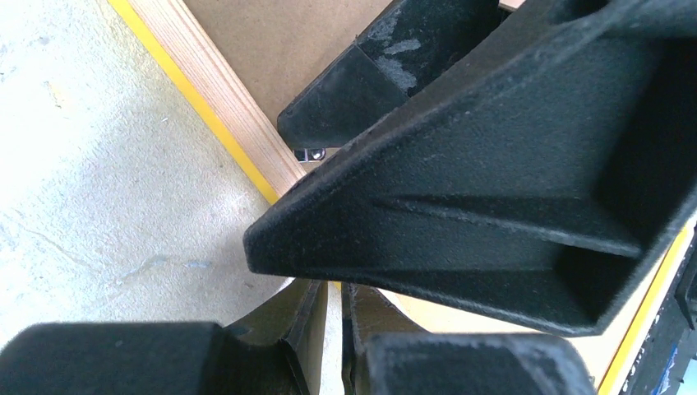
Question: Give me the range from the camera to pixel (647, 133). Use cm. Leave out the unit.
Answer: 5.8

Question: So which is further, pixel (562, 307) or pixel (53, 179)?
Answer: pixel (53, 179)

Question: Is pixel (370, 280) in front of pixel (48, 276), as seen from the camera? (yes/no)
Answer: Yes.

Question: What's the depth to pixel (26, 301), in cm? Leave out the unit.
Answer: 11.3

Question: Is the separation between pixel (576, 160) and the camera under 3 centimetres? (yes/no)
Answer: No.

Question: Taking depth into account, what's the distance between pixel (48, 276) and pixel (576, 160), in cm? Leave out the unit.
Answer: 15.4

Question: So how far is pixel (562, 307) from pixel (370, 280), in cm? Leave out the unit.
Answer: 4.3

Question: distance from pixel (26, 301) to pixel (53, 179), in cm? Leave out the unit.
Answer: 4.0

